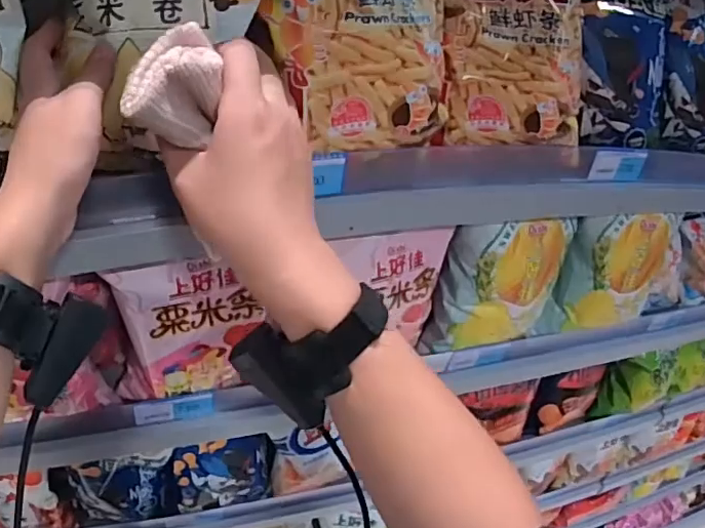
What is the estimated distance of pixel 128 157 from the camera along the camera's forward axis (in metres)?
0.41

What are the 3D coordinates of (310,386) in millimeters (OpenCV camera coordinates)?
(-24, 69, 354)

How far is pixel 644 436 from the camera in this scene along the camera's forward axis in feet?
3.71

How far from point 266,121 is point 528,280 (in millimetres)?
384

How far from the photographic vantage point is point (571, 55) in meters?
0.49

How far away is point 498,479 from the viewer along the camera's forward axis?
353 mm

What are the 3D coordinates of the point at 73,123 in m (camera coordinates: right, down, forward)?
(-0.140, -0.079, 0.305)

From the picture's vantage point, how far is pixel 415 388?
34.8cm

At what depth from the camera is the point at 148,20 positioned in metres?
0.35

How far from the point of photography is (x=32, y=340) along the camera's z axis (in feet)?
1.01

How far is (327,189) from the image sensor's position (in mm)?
457

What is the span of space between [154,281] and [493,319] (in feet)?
1.16

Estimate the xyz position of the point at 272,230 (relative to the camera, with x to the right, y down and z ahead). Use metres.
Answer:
(-0.042, -0.017, 0.332)

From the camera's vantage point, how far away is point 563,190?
0.59 meters

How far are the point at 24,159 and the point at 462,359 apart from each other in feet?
1.71

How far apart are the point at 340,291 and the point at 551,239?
0.36 metres
